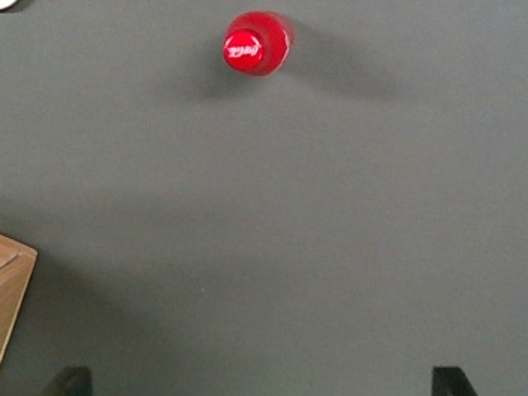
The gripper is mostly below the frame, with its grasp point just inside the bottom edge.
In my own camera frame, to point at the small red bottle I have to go up.
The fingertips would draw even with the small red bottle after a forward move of 25.3 cm.
